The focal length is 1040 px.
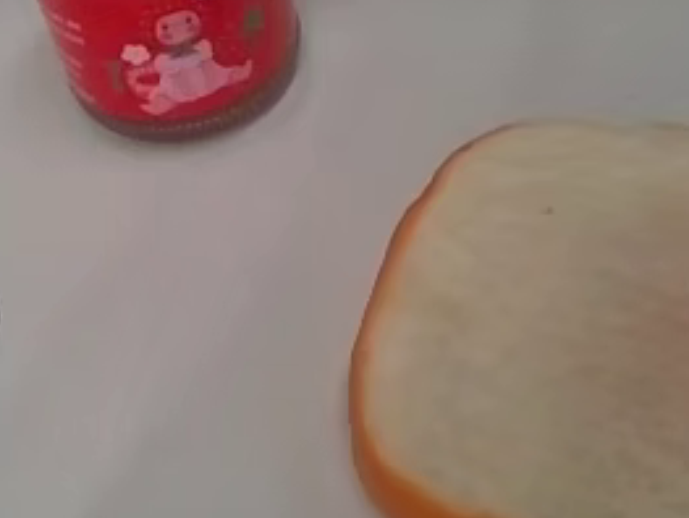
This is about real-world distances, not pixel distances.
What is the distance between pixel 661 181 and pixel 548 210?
0.025 metres

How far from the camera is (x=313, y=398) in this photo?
0.204 metres

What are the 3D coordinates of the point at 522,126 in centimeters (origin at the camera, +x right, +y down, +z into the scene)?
(3.8, -2.8, 22.6)

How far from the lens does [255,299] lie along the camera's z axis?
0.219 m

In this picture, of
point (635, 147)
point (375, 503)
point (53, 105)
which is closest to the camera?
point (375, 503)

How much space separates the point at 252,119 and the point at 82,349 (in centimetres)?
7.2

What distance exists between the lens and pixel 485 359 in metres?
0.196

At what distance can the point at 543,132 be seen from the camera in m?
0.225

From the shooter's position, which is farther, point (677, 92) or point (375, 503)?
point (677, 92)

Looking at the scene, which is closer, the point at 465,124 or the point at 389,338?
the point at 389,338

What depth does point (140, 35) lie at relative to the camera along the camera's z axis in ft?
0.713

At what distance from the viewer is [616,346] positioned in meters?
0.196

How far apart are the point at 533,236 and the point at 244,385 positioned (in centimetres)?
6.5

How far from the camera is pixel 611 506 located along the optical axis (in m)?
0.177

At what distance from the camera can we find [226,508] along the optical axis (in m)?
0.192

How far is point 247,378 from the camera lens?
8.19 inches

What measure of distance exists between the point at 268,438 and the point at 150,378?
0.029 metres

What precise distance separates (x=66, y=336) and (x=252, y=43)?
3.03 inches

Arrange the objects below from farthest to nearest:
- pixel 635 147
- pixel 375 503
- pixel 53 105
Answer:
pixel 53 105
pixel 635 147
pixel 375 503

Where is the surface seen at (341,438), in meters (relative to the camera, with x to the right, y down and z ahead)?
(-0.001, 0.034, 0.198)

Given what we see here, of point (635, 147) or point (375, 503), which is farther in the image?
point (635, 147)

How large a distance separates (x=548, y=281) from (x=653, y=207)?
2.9 cm

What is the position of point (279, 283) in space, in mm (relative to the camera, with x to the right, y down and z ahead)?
(-14, 6, 221)
